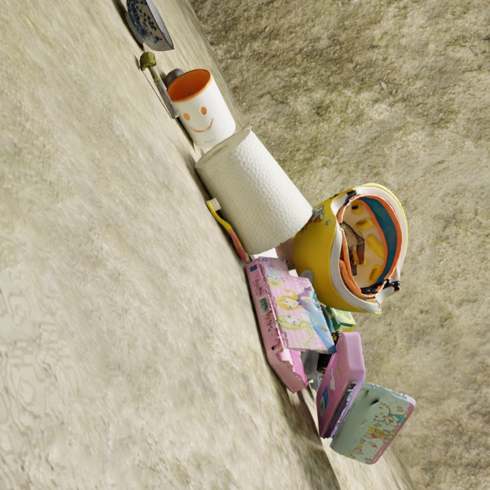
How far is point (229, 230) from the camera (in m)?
0.947
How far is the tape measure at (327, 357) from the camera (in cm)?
96.4
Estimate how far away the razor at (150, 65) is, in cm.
94.0
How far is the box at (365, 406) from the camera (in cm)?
85.7
